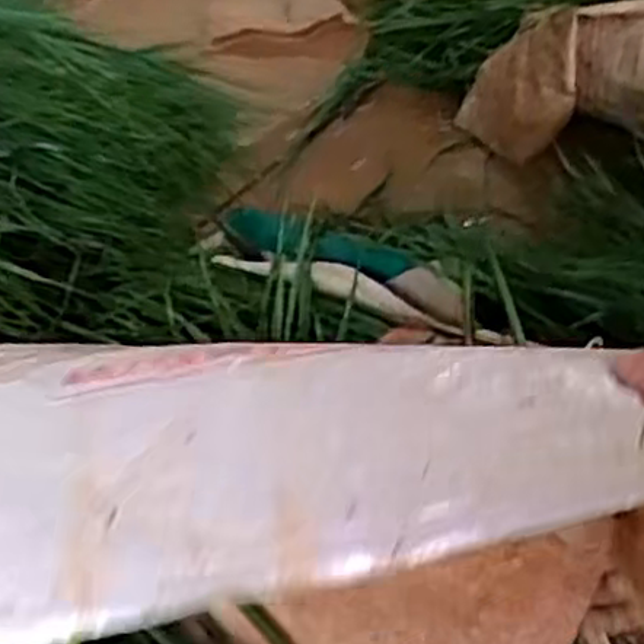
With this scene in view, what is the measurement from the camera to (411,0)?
158.2 cm

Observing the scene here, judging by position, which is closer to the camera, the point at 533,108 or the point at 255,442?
the point at 255,442

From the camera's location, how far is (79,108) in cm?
122.5

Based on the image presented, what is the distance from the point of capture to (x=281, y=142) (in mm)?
1469

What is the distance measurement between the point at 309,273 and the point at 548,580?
0.455 metres

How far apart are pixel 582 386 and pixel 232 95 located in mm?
1078

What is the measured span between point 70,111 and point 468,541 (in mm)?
839

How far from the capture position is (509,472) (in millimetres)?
569

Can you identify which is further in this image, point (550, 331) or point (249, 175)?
point (249, 175)

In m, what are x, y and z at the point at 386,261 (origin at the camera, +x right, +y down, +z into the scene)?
(0.064, -0.060, 0.993)

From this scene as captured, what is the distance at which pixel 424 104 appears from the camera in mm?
1496

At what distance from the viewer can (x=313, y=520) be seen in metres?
0.576

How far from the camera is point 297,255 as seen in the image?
1039mm

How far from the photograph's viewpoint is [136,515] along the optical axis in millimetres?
603

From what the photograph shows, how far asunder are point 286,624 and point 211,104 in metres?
1.014

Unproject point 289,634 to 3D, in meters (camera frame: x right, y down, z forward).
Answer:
(-0.020, 0.193, 0.635)

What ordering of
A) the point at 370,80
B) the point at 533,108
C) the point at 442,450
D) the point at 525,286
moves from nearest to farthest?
the point at 442,450, the point at 525,286, the point at 533,108, the point at 370,80

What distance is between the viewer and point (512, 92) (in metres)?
1.408

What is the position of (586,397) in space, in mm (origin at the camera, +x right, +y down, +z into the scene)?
(156, 44, 597)

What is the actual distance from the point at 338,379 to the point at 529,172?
793 mm

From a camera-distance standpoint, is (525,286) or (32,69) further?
(32,69)

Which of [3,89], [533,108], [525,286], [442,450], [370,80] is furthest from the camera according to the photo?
[370,80]

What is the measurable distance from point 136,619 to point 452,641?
0.191 meters
